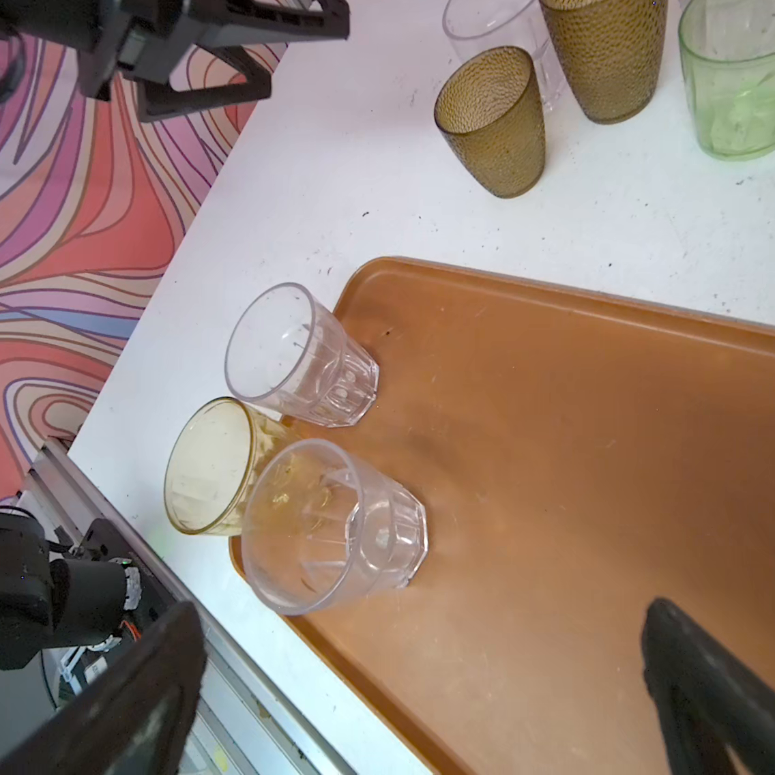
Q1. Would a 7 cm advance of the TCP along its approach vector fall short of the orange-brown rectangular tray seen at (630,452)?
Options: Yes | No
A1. Yes

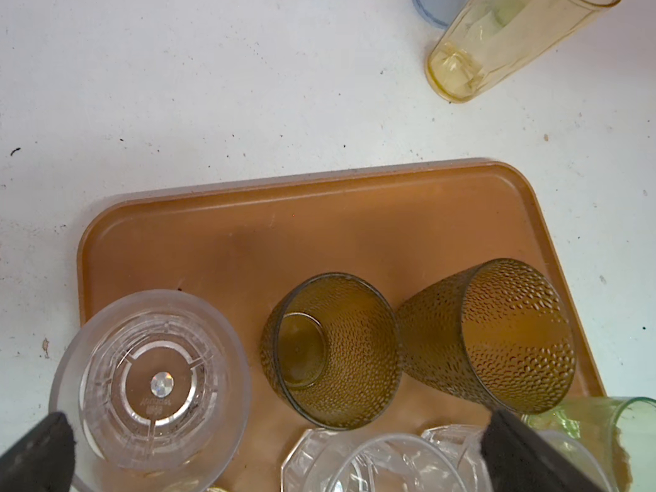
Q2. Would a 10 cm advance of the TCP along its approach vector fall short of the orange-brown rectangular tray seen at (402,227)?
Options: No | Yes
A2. Yes

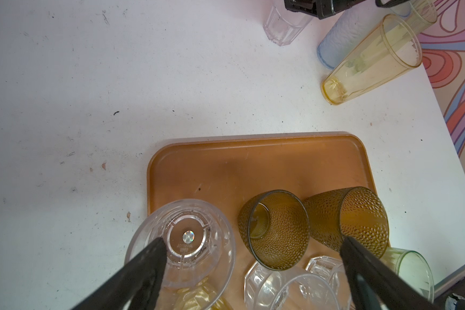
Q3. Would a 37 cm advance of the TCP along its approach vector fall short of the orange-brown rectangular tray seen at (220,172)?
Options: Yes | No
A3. No

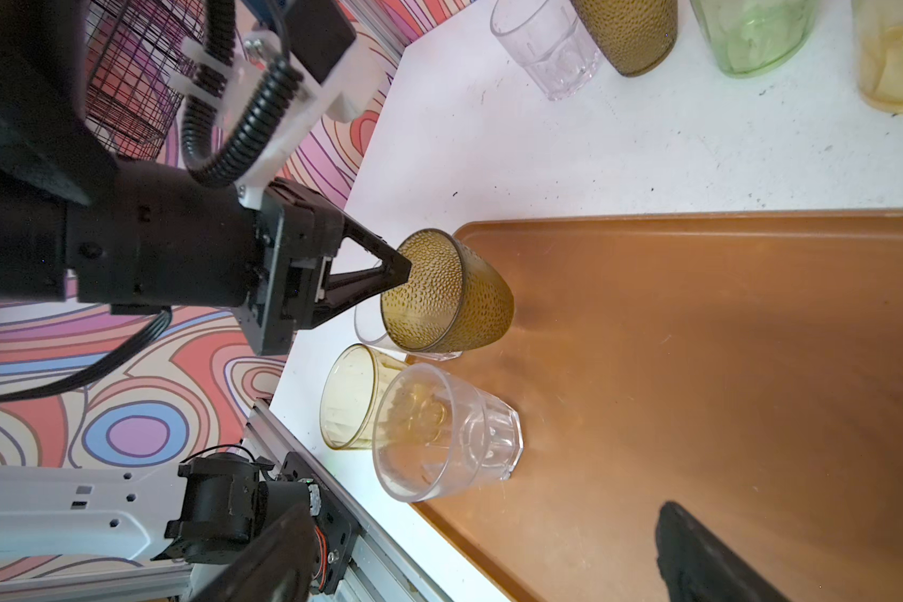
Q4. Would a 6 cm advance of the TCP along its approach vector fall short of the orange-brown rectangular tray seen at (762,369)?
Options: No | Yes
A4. Yes

